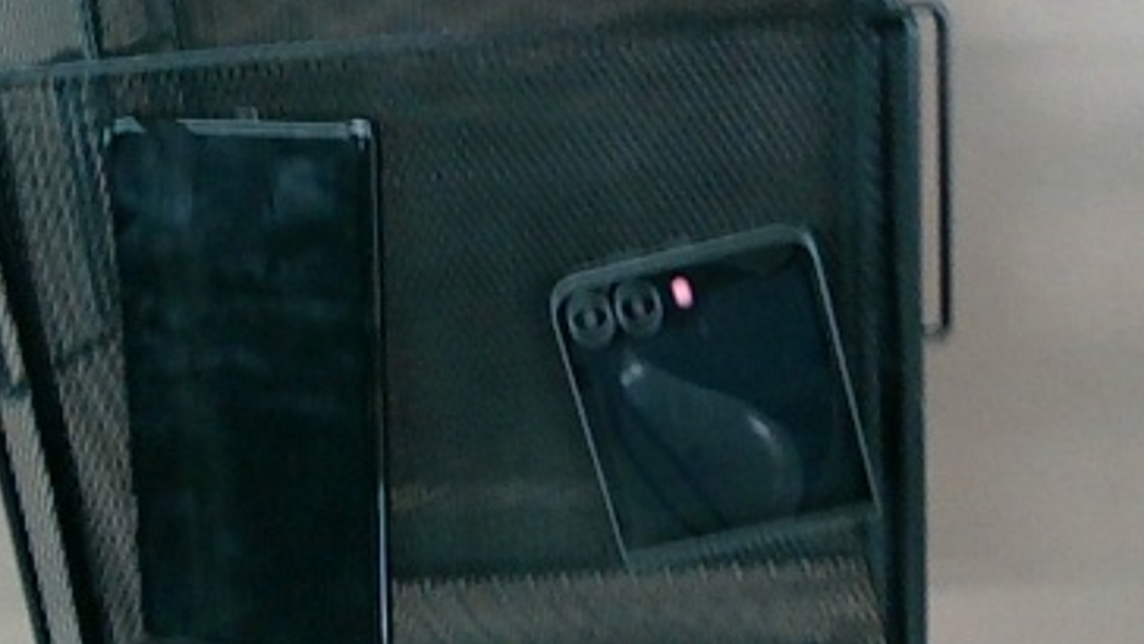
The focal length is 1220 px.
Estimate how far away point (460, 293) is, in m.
0.455
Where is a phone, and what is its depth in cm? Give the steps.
Position in the image: (243, 218)
Edge pixels: (127, 391), (381, 383)
Apparent span = √((381 - 127)² + (391 - 383)²) = 254 px
Physical span ≈ 7.0 cm
Depth = focal length × physical span / apparent span = 1220 × 7.0 / 254 = 33.6 cm
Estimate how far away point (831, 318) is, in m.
0.316
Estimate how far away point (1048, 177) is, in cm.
44.8
